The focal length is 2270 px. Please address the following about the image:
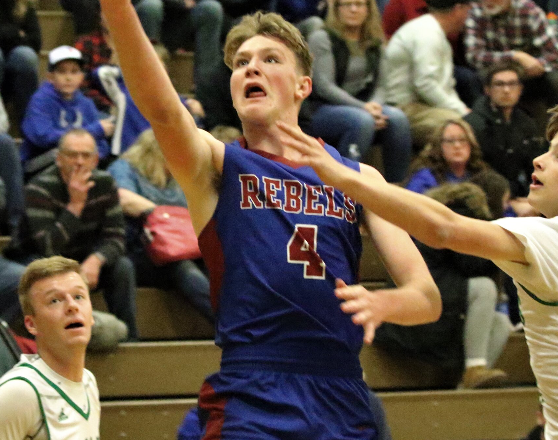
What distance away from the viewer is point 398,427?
514 inches

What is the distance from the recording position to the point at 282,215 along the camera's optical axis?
6.24m

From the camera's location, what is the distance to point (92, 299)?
525 inches

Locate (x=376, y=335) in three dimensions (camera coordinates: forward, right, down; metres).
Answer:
(13.42, 0.58, 0.68)

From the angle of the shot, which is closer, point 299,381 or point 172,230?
point 299,381

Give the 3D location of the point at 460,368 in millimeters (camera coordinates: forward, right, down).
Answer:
(13375, 1070, 875)

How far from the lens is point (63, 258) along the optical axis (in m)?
9.14

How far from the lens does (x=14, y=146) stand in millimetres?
14062

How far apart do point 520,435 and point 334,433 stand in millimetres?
7461

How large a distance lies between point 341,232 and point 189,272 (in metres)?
7.02

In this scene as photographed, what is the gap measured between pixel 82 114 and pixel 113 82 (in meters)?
0.61

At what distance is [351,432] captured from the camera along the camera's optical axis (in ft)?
19.8

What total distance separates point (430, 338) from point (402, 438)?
60 cm

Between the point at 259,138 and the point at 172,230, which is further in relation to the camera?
the point at 172,230

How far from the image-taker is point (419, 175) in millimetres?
14008

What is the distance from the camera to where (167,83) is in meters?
5.77

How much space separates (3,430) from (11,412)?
8cm

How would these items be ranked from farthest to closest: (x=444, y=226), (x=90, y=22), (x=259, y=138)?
(x=90, y=22) > (x=259, y=138) > (x=444, y=226)

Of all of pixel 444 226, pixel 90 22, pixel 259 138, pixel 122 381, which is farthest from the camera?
pixel 90 22

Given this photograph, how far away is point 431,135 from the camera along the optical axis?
14.6 meters

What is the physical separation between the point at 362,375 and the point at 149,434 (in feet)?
21.0

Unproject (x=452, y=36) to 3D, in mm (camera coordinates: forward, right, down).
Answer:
(17027, 1305, -1377)
